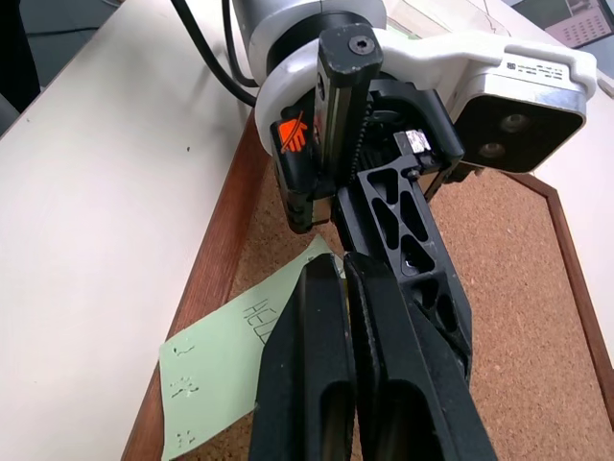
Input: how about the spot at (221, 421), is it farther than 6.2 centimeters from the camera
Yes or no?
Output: Yes
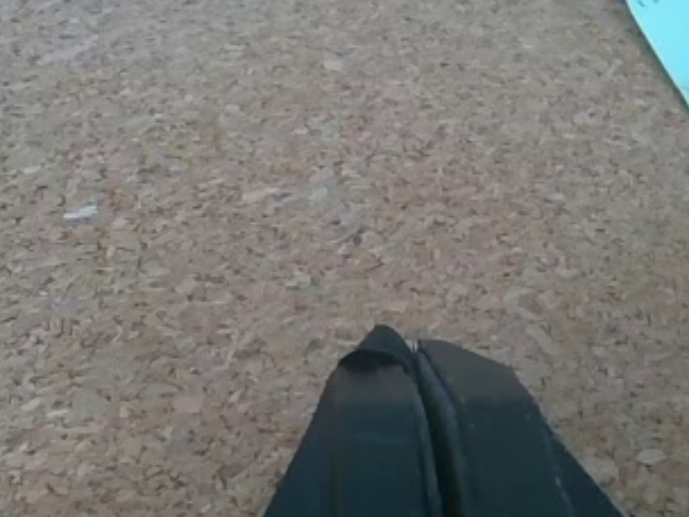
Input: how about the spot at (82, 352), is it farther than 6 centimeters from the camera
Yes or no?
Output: Yes
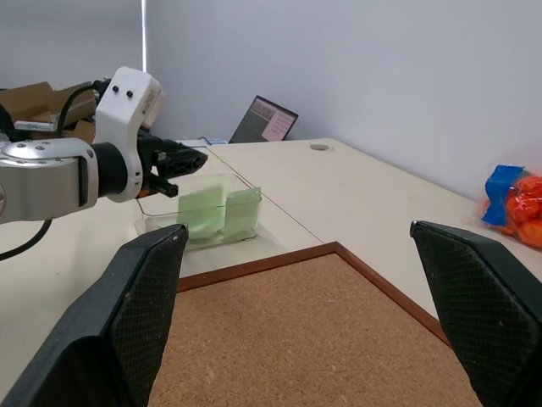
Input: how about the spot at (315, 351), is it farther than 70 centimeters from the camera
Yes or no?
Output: No
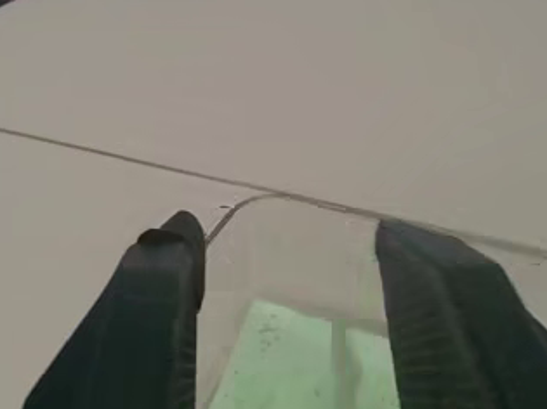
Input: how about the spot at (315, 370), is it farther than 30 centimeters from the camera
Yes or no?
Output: No
